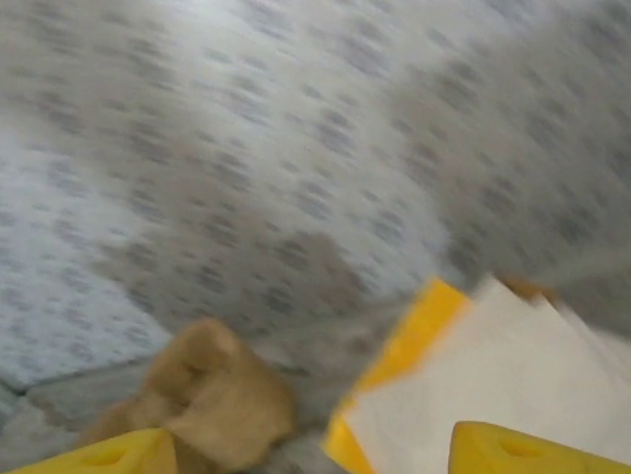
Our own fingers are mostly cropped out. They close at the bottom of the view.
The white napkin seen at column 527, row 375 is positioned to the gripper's right.
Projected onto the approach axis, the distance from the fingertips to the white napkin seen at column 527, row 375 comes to 31 centimeters.
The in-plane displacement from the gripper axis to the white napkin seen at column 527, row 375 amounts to 18 centimeters right and 23 centimeters down.
